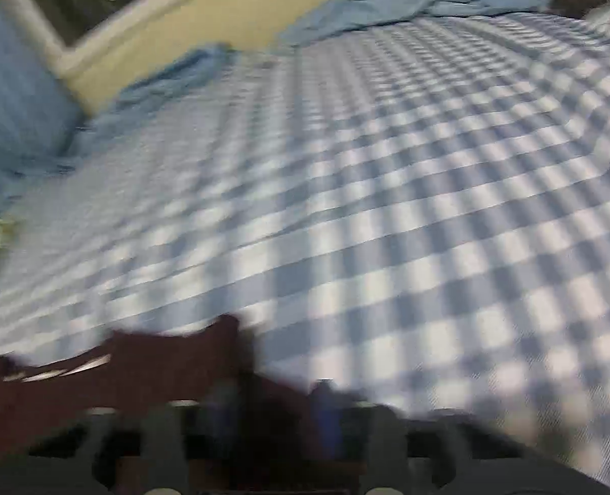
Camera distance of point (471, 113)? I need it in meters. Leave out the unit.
0.318

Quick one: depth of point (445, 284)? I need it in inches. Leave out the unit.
7.9

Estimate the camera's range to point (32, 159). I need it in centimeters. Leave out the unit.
101.6

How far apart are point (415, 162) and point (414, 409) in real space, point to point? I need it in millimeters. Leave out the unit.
201

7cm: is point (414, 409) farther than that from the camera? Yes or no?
yes

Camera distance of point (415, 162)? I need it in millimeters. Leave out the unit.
293

